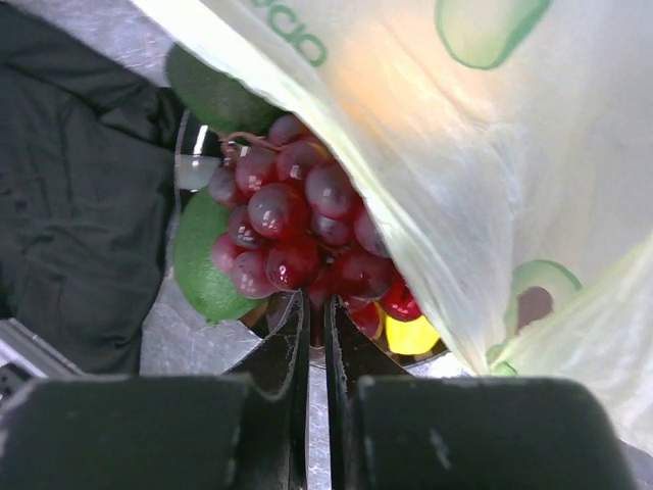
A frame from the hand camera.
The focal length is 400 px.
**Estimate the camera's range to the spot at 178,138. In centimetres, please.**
27.4 cm

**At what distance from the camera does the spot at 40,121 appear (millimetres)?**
301 mm

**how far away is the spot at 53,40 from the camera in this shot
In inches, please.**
11.7 in

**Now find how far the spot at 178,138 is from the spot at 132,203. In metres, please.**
0.061 m

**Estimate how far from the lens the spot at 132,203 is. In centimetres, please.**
29.1 cm

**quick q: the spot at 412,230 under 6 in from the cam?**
Yes

